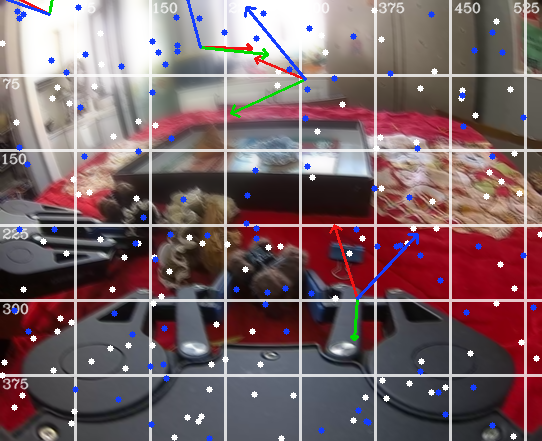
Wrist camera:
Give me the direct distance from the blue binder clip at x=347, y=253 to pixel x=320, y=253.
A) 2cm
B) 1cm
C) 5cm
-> A
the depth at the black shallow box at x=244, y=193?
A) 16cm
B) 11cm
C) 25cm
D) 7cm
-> C
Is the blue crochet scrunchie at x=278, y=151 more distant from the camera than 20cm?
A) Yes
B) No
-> A
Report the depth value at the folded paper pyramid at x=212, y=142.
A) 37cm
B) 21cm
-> A
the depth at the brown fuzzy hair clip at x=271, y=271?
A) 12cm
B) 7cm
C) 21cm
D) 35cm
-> A
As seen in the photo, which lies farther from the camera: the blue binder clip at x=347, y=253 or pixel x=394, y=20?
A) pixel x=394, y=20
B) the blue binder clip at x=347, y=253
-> A
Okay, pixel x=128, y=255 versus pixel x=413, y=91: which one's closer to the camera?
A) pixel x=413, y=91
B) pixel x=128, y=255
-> B
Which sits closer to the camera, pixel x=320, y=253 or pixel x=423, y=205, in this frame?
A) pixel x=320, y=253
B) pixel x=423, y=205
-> A
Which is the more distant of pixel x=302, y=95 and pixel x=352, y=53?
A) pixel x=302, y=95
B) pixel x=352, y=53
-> A
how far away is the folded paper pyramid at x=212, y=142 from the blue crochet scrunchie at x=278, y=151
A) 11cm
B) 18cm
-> A
